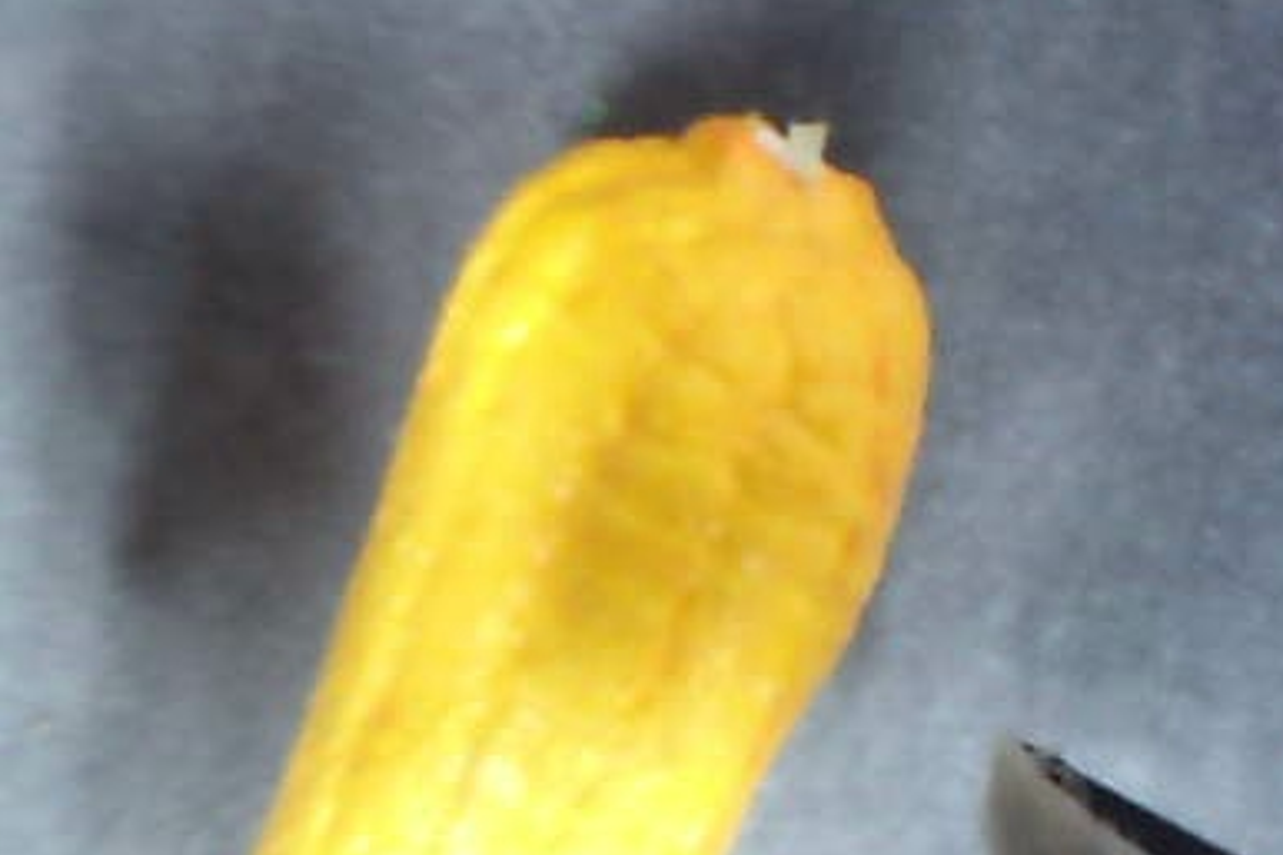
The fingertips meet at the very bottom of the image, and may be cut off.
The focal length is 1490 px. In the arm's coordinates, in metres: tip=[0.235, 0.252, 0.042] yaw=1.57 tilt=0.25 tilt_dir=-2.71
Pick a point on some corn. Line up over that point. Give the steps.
Corn: at (543, 790)
Spot straight below the gripper: (513, 844)
Error right in the image ≈ 0.003 m
Error up in the image ≈ 0.008 m
Image right, in the arm's axes = (cos(yaw), sin(yaw)) = (cos(1.57), sin(1.57)) = (0.001, 1.000)
Image up, in the arm's axes = (-sin(yaw), cos(yaw)) = (-1.000, 0.001)
Move = error right × image right + error up × image up = 0.003 × (0.001, 1.000) + 0.008 × (-1.000, 0.001) = (-0.008, 0.003) m
New position = tip + move = (0.235, 0.252) + (-0.008, 0.003) = (0.227, 0.255) m
Length of the move = √((-0.008)² + 0.003²) = 0.009 m
Lined up to begin with (within 0.02 m)? 0.009 < 0.02, so yes
